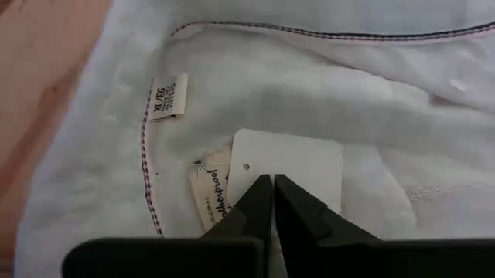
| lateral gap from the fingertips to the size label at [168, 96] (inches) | left: 1.8 |
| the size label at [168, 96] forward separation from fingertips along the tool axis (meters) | 0.016 |
